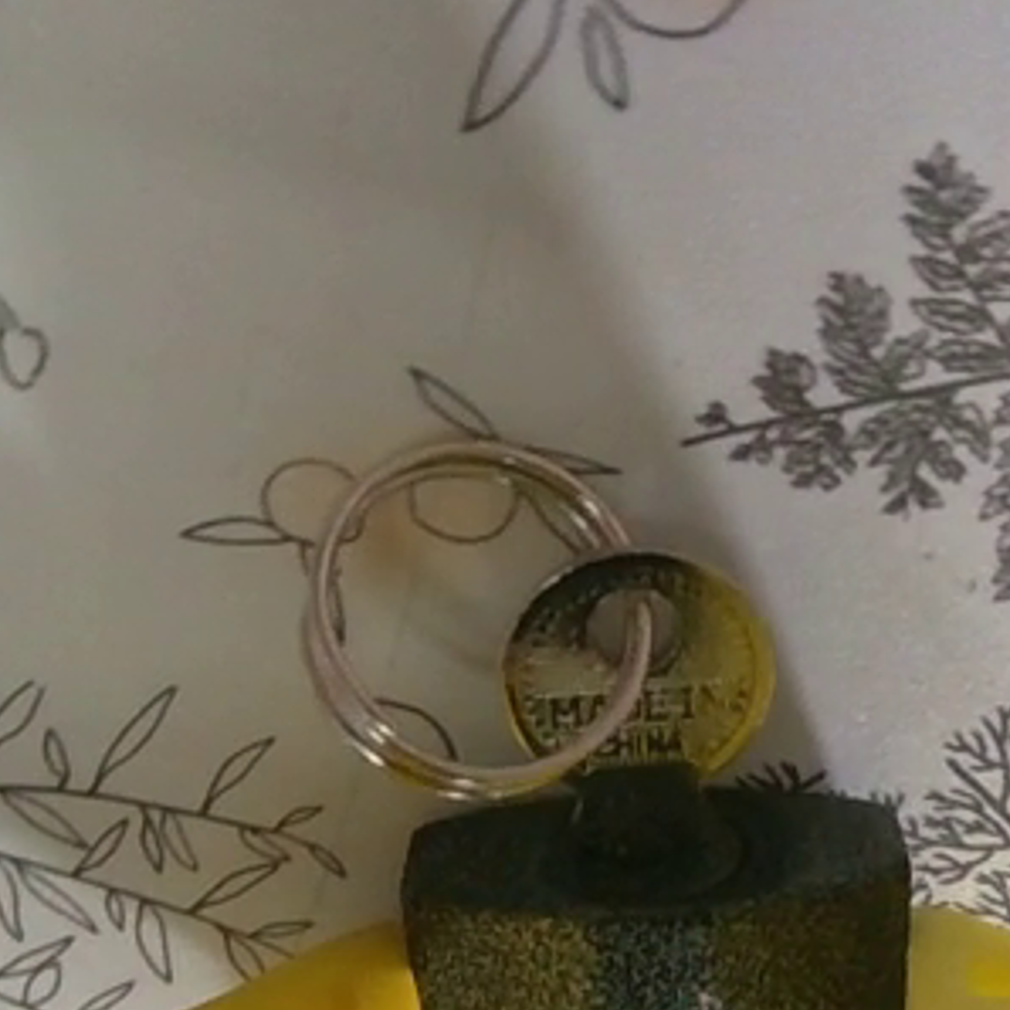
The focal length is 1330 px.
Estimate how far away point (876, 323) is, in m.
0.08
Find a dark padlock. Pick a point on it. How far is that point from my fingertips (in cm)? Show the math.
Where the fingertips would meet: at (677, 993), depth ≈ 9.4 cm
Dark padlock: at (659, 964), depth ≈ 8.0 cm
Forward = object depth - fingertip depth = 8.0 - 9.4 = -1.4 cm
Right of the fingertips ≈ -0.1 cm
Down from the fingertips ≈ -0.7 cm
Total distance = √(forward² + right² + down²) = √((-1.4)² + (-0.1)² + (-0.7)²) = 1.6 cm
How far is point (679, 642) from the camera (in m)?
0.09
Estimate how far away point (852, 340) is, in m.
0.08
